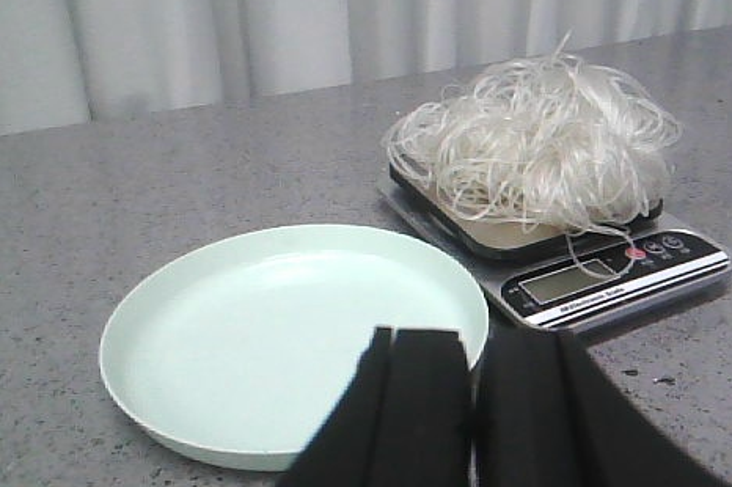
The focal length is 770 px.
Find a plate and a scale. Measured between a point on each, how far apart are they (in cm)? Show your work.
Plate: pixel (230, 354), depth: about 38.2 cm
Scale: pixel (527, 272), depth: about 42.1 cm
Gap across the image: about 15.4 cm
Depth gap = 42.1 - 38.2 = 3.9 cm
Distance = sqrt(gap across the image^2 + depth gap^2) = sqrt(15.4^2 + 3.9^2) = 15.9 cm
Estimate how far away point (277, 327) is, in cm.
40.2
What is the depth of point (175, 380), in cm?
36.2
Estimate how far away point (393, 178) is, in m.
0.506
